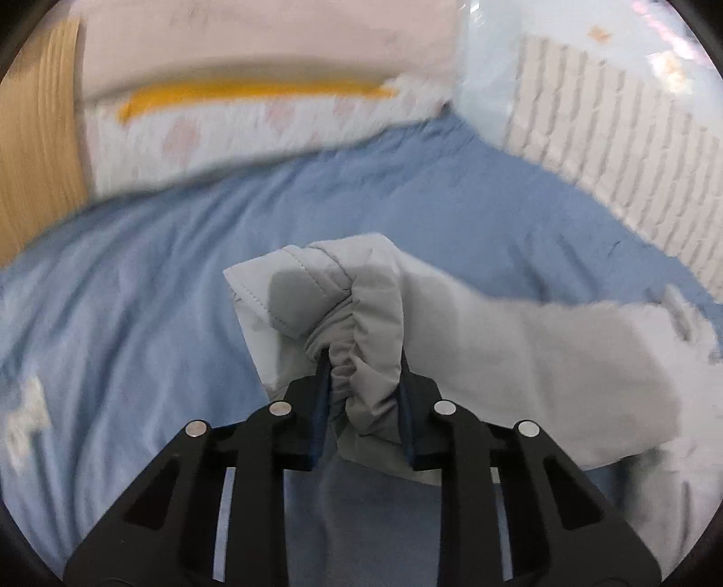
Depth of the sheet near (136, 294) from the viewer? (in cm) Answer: 21.2 cm
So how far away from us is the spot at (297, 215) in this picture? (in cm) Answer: 35.4 cm
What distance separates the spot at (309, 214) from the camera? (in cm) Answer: 36.0 cm
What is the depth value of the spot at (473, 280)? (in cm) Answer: 31.3 cm
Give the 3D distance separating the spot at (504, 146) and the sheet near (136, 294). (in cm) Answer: 137.0 cm
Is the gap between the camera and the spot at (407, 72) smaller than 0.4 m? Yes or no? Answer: No
